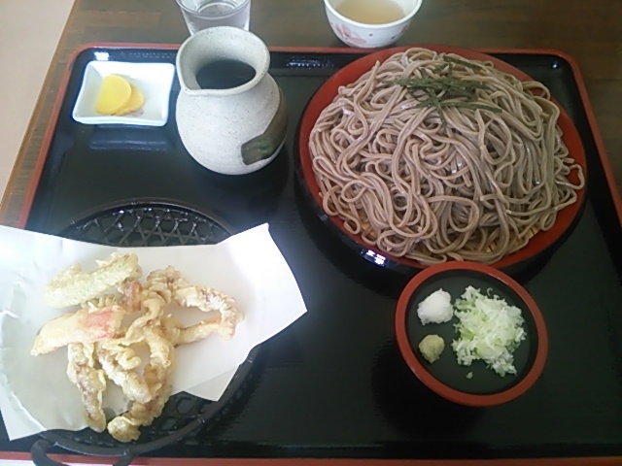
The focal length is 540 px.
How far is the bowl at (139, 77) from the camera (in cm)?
48.5
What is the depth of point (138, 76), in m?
0.474
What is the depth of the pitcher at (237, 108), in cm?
42.4
